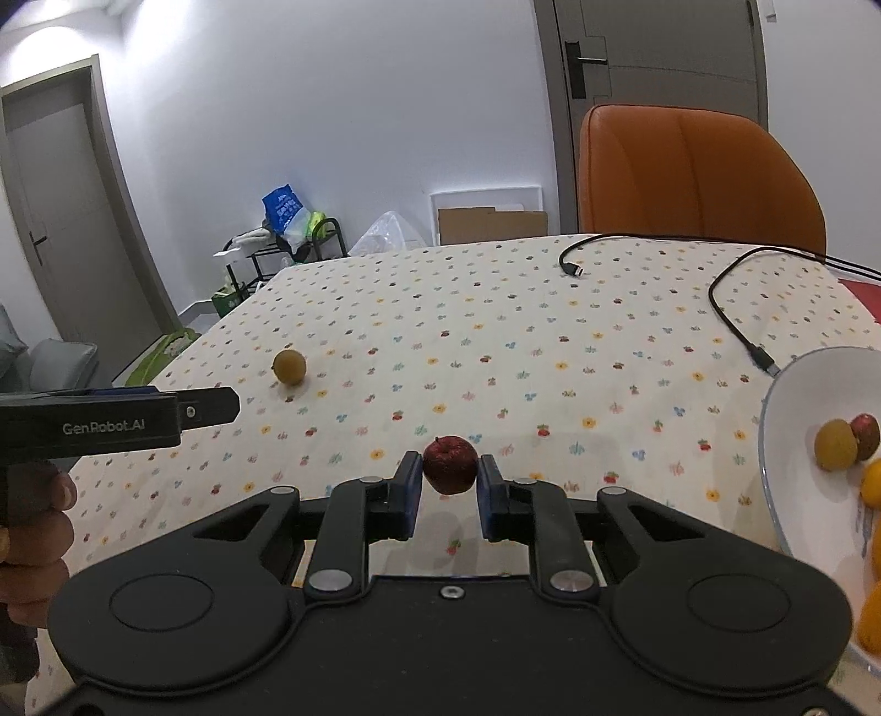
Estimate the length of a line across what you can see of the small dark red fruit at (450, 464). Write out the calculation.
Actual span ≈ 2.1 cm
Edges: (450, 435), (450, 495)
Span in the image = 495 - 435 = 60 px
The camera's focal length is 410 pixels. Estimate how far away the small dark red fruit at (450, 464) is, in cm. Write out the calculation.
Depth = focal length * actual span / span in the image = 410 * 2.1 / 60 = 14.3 cm
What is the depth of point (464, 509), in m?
0.183
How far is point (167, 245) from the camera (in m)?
2.119
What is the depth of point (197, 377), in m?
0.328
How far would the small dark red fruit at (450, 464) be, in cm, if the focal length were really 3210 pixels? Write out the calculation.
Depth = focal length * actual span / span in the image = 3210 * 2.1 / 60 = 112.3 cm
